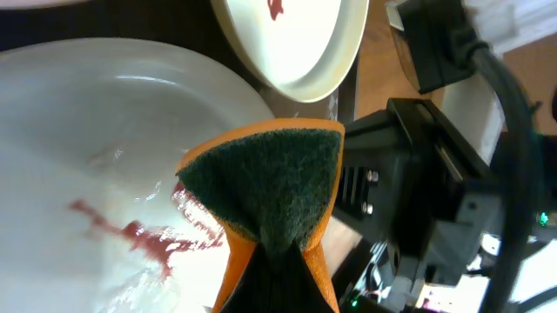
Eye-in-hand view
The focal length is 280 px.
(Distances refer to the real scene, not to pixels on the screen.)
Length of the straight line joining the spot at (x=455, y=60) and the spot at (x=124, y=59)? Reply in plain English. They're about 141 millimeters apart.
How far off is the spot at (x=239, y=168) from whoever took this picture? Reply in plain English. Close to 89 millimeters.
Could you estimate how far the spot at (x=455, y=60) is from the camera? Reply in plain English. It's about 119 millimeters away.
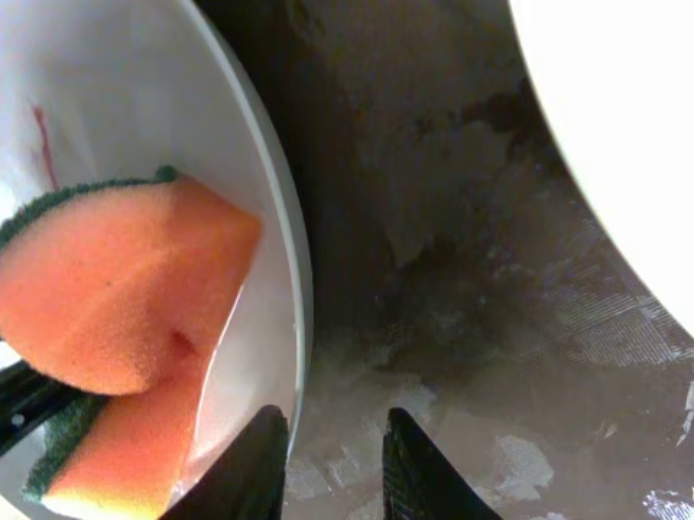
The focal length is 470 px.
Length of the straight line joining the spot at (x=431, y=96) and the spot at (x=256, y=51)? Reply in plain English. They're about 41 millimeters apart.
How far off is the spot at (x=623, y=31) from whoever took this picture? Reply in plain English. Close to 68 millimeters.
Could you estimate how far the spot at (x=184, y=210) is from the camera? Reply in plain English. It's about 104 millimeters away.
